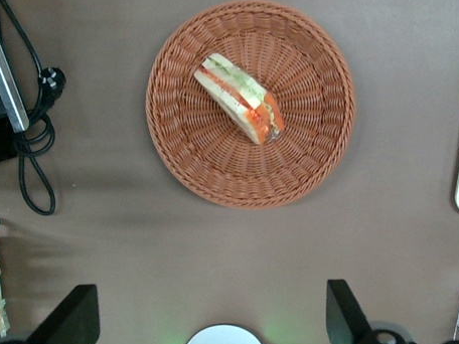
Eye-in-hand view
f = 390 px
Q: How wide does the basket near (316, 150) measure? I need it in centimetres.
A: 29.2 centimetres
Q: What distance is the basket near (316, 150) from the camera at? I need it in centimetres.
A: 59.0 centimetres
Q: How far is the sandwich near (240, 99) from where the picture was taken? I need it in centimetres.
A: 48.5 centimetres
